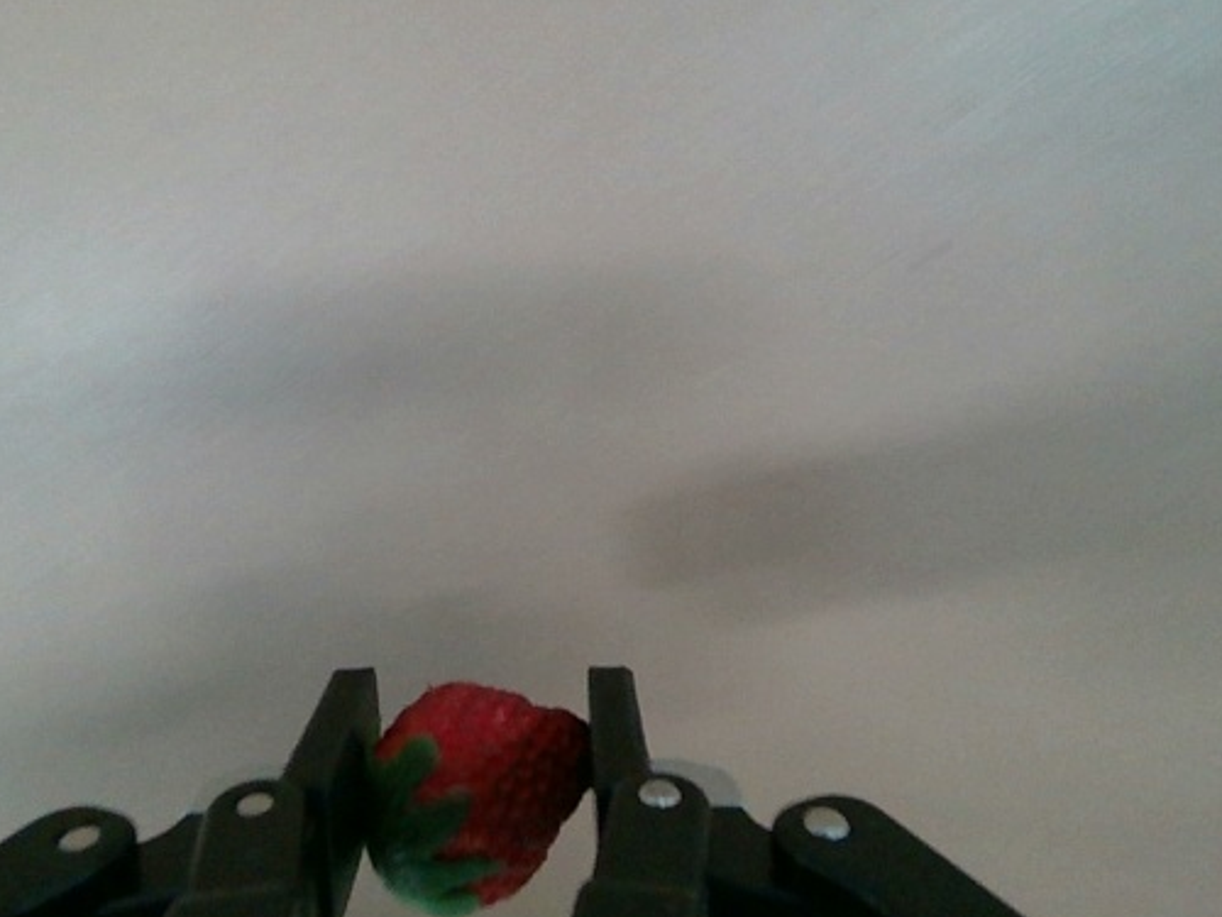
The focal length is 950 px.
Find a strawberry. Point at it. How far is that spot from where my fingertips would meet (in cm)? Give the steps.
Where the fingertips would meet: pixel (481, 715), depth: about 16.4 cm
Strawberry: pixel (480, 771), depth: about 13.5 cm
Ahead = object depth - fingertip depth = 13.5 - 16.4 = -2.9 cm
Right of the fingertips: about 0.2 cm
Down from the fingertips: about -0.2 cm
Straight-line distance = sqrt(ahead^2 + right^2 + down^2) = sqrt((-2.9)^2 + 0.2^2 + (-0.2)^2) = 2.9 cm
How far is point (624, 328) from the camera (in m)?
0.220
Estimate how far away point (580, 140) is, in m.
0.214
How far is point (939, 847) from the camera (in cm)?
22.7
